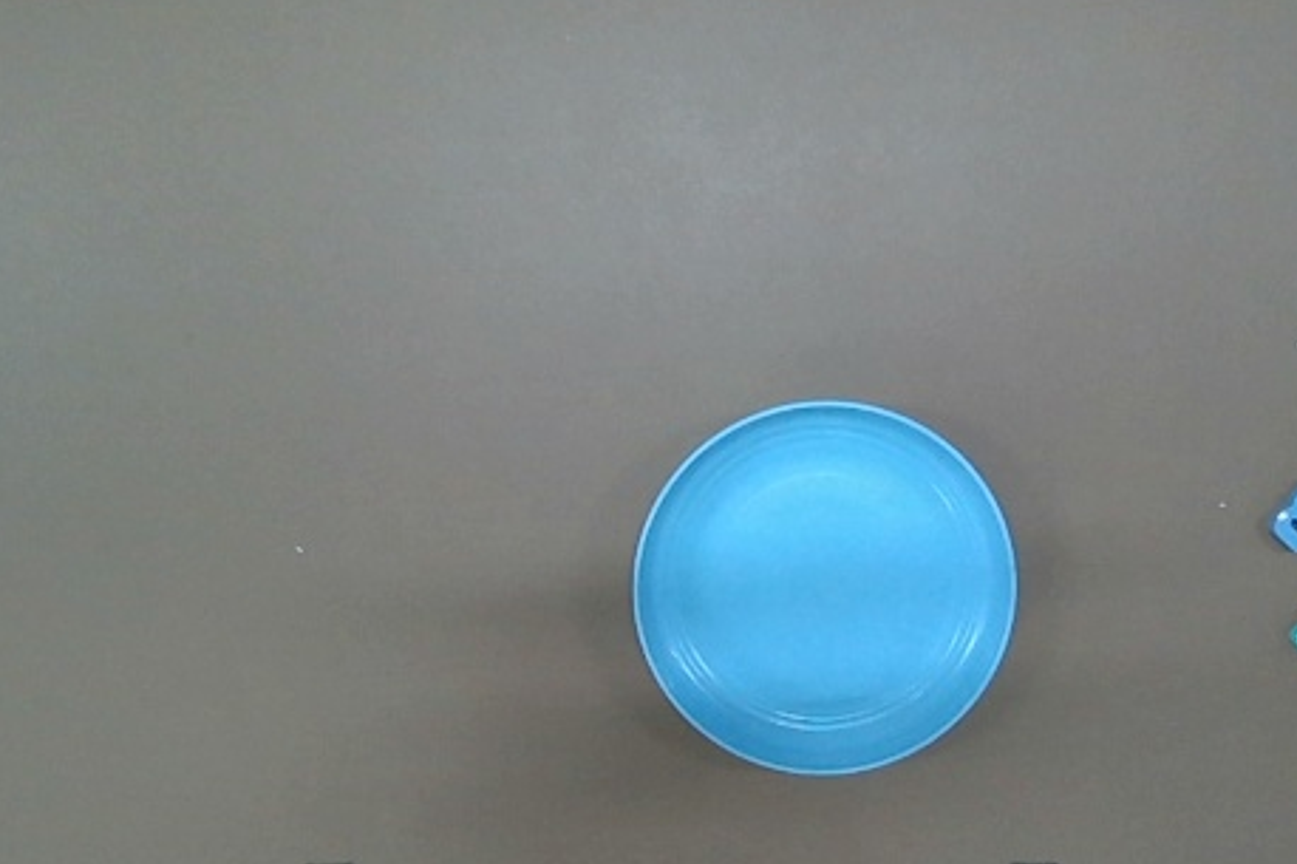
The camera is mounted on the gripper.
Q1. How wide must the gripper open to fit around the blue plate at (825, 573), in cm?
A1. ~19.6 centimetres

